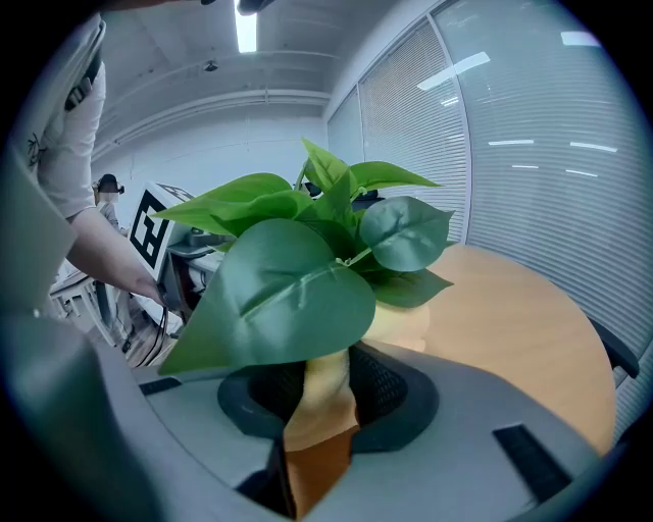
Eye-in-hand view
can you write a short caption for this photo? a fisheye view of a leafy plant in front of a round table in an office-like room.
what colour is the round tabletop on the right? it's a light tan, wood-like colour.
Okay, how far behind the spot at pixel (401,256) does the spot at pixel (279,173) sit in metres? 2.27 meters
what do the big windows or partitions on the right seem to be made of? glass, with blinds
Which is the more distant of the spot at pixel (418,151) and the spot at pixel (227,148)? the spot at pixel (227,148)
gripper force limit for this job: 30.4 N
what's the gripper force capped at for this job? it's capped at 30.4 N.
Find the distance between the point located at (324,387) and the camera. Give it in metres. 0.09 meters
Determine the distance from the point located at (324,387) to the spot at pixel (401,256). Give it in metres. 0.11 meters
